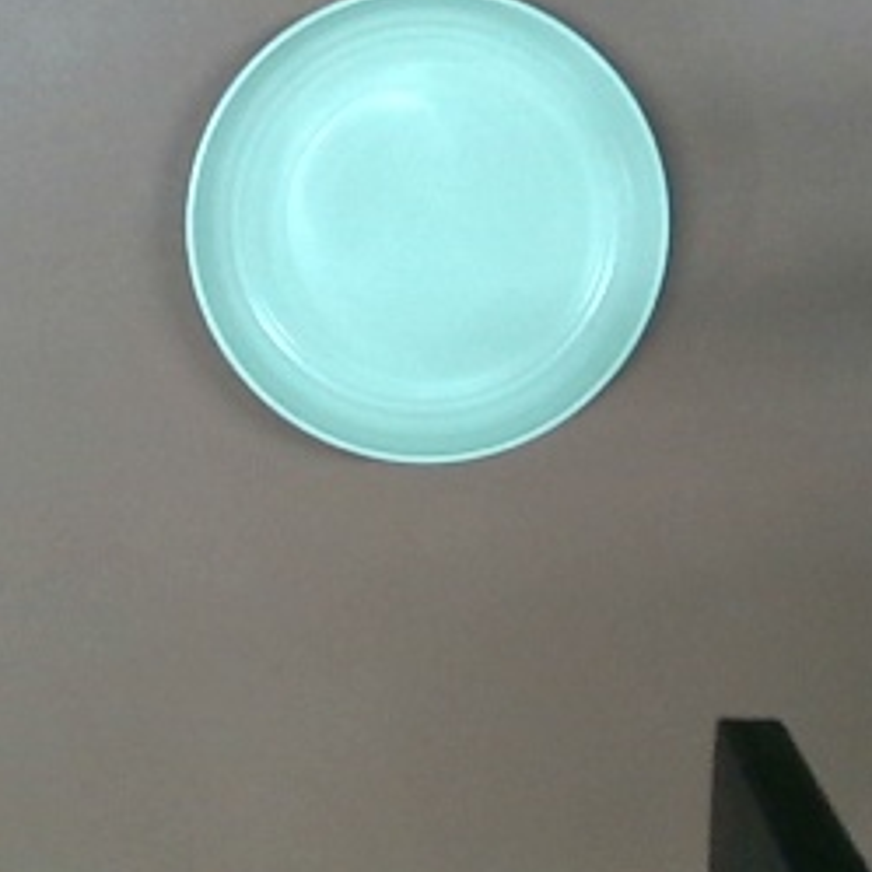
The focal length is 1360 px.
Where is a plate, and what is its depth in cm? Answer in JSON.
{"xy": [432, 187], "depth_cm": 54.0}
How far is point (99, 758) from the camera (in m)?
0.582
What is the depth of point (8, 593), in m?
0.572
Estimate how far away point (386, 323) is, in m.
0.547
